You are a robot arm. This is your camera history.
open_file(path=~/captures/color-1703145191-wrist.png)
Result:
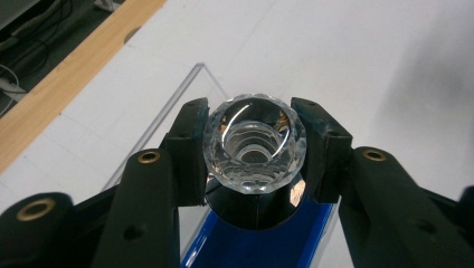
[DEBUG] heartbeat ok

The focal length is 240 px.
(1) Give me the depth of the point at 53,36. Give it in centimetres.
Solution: 142.8
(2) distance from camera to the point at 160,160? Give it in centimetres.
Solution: 7.6
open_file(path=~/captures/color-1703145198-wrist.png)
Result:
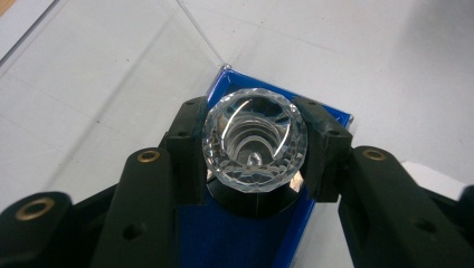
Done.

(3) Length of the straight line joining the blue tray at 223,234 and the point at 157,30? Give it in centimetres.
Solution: 16.3
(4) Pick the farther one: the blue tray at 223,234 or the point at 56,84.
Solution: point at 56,84
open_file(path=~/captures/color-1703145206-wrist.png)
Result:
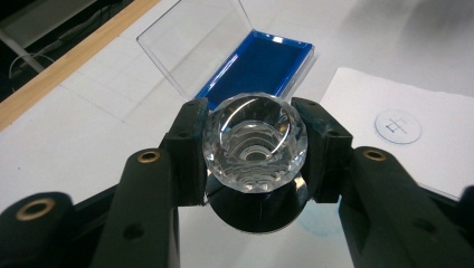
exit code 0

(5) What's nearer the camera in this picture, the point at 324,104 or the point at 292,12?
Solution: point at 324,104
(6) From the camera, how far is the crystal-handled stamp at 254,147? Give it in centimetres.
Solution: 9.9
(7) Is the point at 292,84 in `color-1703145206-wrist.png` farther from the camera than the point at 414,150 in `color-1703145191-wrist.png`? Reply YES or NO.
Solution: YES.
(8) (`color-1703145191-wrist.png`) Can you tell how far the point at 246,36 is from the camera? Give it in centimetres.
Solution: 29.6
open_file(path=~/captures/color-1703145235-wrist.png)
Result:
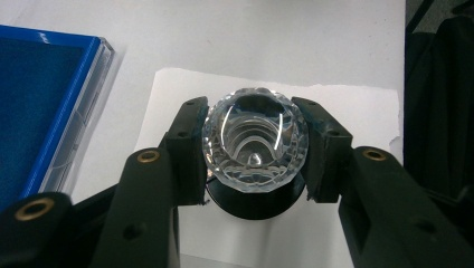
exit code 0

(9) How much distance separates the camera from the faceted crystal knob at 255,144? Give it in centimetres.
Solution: 10.1
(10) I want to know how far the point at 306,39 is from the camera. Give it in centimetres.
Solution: 15.9
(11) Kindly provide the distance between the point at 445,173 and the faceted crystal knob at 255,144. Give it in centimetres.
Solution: 14.6
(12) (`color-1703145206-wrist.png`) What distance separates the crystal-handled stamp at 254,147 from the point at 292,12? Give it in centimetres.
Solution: 32.1
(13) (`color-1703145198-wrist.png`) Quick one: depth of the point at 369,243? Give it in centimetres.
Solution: 6.3
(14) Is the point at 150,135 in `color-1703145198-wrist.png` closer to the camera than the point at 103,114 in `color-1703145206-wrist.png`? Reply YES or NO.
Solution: YES.
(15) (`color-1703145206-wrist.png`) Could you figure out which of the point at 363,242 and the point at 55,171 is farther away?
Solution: point at 55,171
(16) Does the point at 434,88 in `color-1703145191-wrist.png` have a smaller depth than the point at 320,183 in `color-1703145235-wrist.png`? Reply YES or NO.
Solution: NO.
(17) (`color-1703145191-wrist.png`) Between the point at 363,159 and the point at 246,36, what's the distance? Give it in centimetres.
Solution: 25.6
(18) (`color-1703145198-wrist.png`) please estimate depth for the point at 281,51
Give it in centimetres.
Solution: 17.6
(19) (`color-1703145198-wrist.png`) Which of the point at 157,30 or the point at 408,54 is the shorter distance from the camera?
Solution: point at 408,54
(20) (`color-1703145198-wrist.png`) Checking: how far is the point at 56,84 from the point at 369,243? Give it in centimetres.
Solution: 22.8
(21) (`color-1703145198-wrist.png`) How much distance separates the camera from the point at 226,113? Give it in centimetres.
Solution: 10.2
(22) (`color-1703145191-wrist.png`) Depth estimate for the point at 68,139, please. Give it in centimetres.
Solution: 26.4
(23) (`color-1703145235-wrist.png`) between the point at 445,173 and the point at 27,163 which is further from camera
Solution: point at 445,173
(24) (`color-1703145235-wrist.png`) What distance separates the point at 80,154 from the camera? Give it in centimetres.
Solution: 14.7
